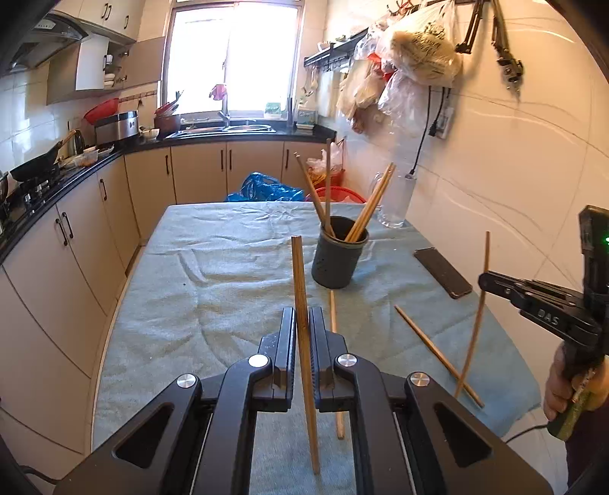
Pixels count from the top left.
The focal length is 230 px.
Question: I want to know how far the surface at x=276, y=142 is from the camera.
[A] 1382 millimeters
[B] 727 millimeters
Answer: [A]

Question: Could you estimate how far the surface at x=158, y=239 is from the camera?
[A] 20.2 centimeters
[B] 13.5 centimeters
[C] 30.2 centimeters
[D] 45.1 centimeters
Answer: [D]

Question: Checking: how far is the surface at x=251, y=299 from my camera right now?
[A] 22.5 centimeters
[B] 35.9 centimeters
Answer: [B]

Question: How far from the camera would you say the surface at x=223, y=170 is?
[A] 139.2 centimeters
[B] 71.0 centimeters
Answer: [A]

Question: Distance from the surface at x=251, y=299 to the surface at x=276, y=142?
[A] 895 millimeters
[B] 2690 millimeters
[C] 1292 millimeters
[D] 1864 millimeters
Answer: [C]

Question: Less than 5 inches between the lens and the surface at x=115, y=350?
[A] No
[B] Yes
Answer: [A]

